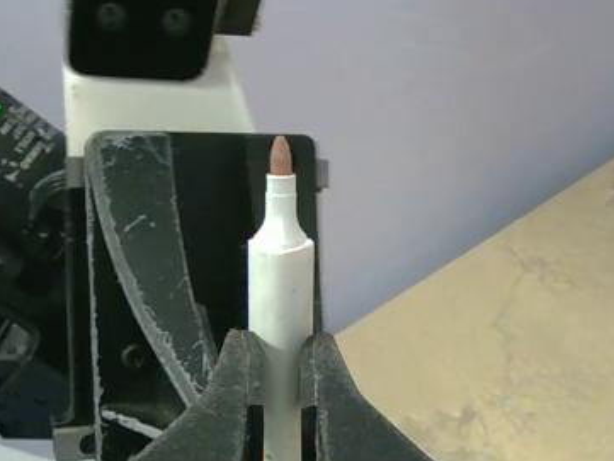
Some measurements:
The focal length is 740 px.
What's the camera's distance to the pen @ (279,259), in m? Number only.
Answer: 0.133
Quick one: depth of point (126,221), in m? Number only.
Answer: 0.186
camera to point (262,240) distance pls
(in m) Number only.
Answer: 0.136
Quick one: depth of point (410,315), in m? Number only.
Answer: 0.698
